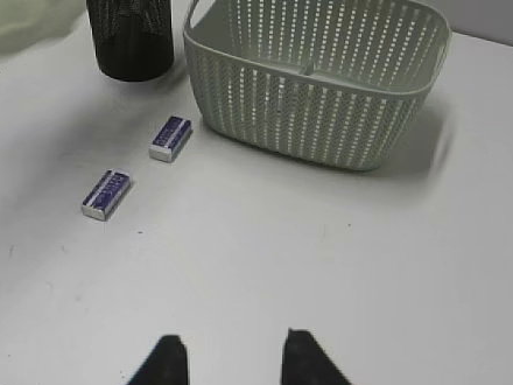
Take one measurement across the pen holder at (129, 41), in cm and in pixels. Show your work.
Real size ≈ 7.4 cm
Opposite edges: (93, 42), (171, 37)
Size in pixels = sqrt((171 - 93)^2 + (42 - 37)^2) = 78 px
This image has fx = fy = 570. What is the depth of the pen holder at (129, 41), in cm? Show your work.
Depth = focal length * real size / size in pixels = 570 * 7.4 / 78 = 54.1 cm
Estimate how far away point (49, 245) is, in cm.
43.1
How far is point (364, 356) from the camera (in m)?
0.382
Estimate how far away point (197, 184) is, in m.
0.475
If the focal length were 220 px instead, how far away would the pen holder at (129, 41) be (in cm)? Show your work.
Depth = focal length * real size / size in pixels = 220 * 7.4 / 78 = 20.9 cm
